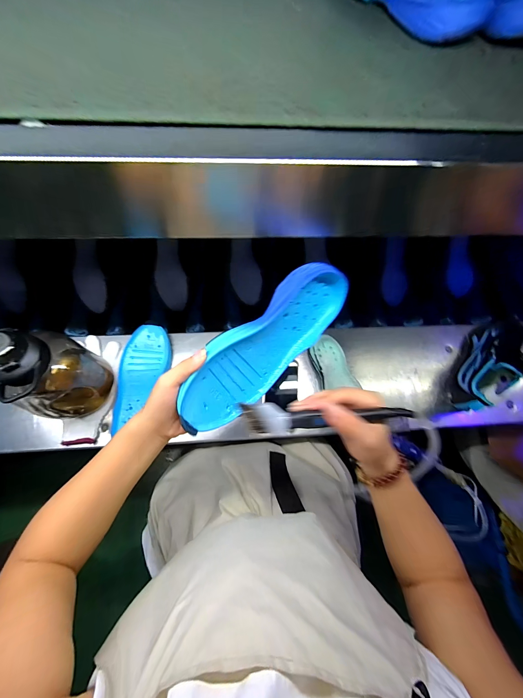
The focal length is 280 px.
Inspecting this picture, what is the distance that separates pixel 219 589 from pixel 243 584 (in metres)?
0.018

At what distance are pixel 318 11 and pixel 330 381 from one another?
0.555 m

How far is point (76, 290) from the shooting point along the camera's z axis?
26.25 inches

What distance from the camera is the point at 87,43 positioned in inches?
11.54

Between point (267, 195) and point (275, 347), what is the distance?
359 mm

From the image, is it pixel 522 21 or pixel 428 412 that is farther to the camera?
pixel 428 412

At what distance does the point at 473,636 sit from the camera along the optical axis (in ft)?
0.865

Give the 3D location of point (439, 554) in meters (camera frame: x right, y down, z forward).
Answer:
(0.195, 0.226, 0.302)

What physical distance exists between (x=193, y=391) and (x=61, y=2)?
472 millimetres

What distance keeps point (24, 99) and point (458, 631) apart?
0.659 metres

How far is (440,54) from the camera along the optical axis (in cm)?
32.6

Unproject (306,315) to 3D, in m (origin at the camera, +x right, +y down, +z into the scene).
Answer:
(0.060, -0.045, 0.372)

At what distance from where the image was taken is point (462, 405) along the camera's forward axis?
2.003 ft

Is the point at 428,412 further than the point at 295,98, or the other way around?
the point at 428,412

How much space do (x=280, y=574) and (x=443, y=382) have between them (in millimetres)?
606

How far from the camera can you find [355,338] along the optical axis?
2.227 feet

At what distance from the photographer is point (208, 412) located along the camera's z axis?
1.084ft

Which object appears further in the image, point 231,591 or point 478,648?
point 478,648

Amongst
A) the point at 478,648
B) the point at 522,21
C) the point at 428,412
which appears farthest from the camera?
the point at 428,412

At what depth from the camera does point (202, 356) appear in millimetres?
306

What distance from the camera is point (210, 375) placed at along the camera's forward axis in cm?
32.4

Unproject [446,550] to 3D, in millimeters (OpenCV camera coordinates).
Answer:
(208, 226, 310)

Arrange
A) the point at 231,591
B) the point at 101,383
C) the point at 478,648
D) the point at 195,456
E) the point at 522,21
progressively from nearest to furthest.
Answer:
the point at 231,591
the point at 478,648
the point at 522,21
the point at 101,383
the point at 195,456
